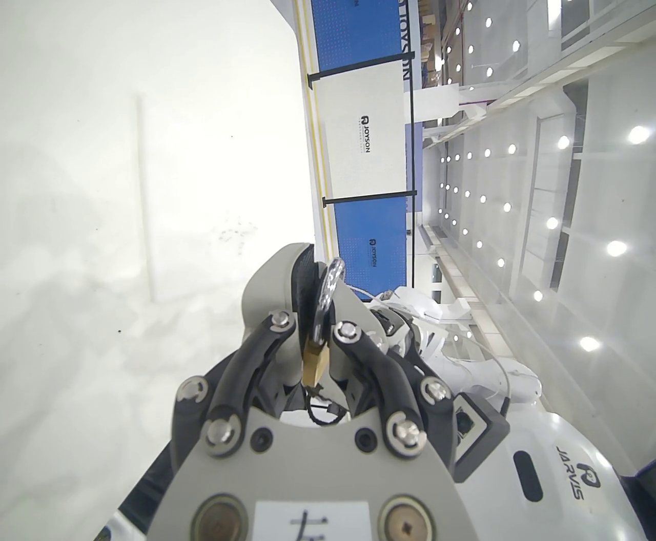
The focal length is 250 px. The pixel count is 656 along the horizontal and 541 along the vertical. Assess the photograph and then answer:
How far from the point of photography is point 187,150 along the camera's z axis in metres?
0.28

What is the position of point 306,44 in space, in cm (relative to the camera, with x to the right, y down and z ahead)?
(-13.7, -248.2, 256.1)

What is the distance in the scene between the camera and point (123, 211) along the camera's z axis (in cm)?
21.1

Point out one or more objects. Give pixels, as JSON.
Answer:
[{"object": "silver shackle", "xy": [328, 283]}, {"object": "lock", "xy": [313, 364]}]

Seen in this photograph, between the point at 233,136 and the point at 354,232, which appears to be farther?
the point at 354,232

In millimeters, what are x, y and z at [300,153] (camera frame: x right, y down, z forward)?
(-50, -305, 634)

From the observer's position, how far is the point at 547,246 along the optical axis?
199.16 inches

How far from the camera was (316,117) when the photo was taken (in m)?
2.86

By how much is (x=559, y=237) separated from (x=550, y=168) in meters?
1.48

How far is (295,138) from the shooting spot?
60.3cm

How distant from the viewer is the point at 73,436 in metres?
0.17

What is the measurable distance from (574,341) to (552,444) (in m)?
6.39

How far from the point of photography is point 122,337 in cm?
21.3

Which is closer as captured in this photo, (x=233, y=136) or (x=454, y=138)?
(x=233, y=136)

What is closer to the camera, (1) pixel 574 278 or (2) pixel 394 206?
(2) pixel 394 206

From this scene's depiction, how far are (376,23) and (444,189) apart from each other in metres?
5.88

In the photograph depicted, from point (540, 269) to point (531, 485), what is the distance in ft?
22.36

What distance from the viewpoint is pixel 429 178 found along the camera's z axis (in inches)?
289.23
